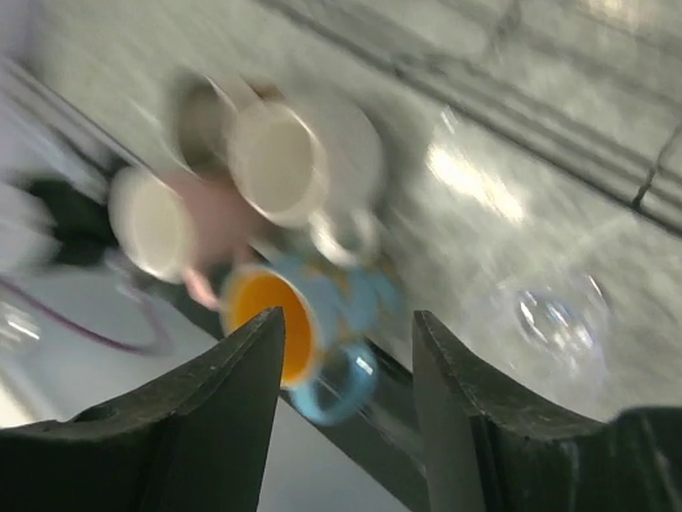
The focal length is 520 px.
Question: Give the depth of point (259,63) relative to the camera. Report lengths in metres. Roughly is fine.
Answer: 0.45m

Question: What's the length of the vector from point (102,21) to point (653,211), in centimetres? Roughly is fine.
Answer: 56cm

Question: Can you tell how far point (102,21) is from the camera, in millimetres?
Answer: 557mm

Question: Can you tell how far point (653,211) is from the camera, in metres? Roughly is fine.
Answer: 0.31m

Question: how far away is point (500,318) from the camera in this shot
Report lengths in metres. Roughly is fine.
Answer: 0.38m

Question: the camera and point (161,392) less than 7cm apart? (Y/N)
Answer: N

